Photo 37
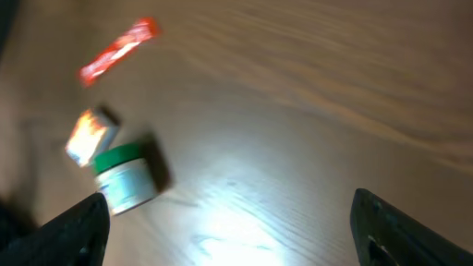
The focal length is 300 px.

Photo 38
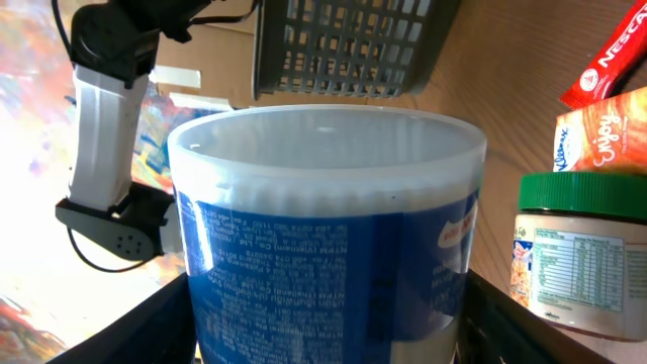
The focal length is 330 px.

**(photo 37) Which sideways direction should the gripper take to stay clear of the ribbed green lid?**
right

